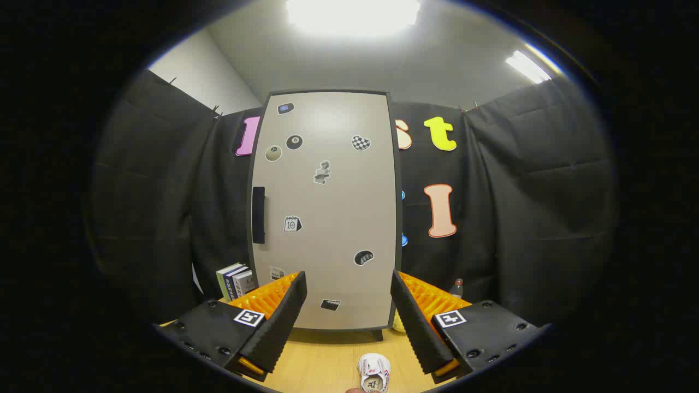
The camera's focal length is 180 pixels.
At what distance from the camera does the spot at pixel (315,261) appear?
386 mm
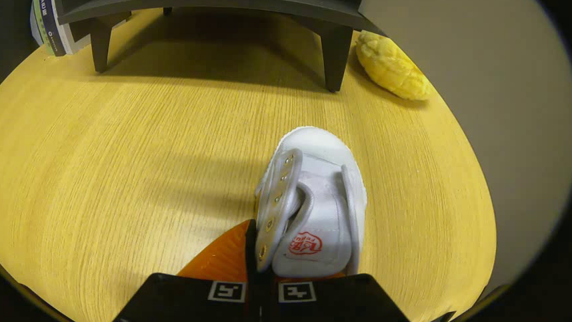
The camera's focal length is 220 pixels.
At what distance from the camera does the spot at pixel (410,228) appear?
184 mm
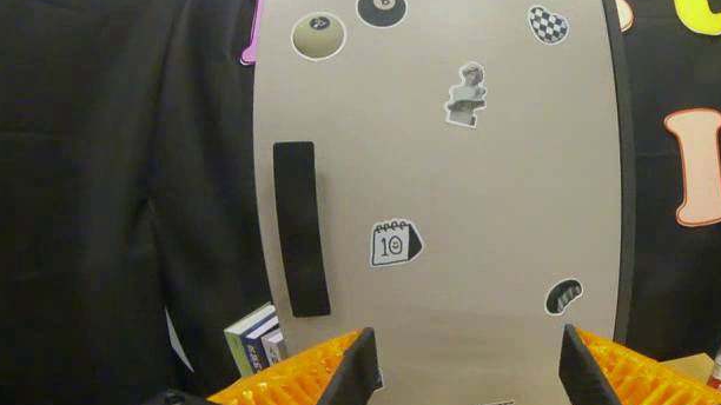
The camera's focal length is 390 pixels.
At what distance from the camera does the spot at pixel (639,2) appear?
637 mm
